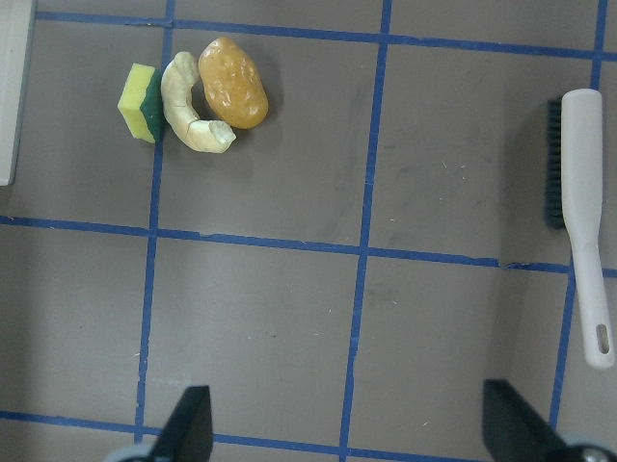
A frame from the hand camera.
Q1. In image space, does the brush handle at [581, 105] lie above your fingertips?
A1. yes

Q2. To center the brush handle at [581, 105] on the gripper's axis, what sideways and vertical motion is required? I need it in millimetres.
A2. right: 255 millimetres; up: 155 millimetres

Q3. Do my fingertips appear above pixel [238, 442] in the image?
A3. yes

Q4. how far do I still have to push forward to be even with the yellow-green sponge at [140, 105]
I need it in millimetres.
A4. 311 millimetres

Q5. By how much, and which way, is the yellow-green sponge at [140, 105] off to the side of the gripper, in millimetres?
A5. left: 188 millimetres

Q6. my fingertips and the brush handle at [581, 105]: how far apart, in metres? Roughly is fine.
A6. 0.43 metres

